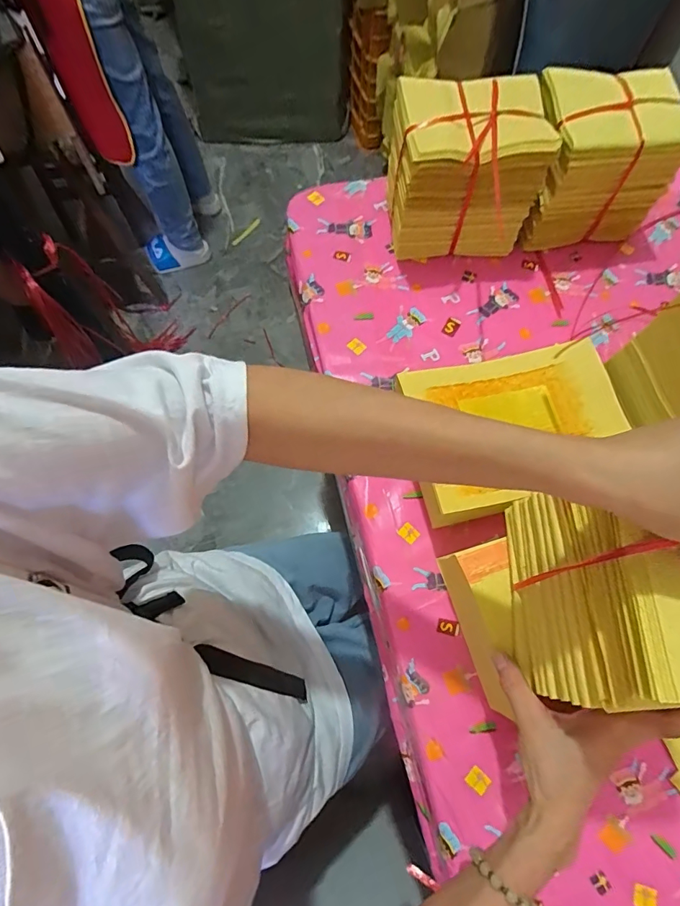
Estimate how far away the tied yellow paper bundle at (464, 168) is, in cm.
54.6
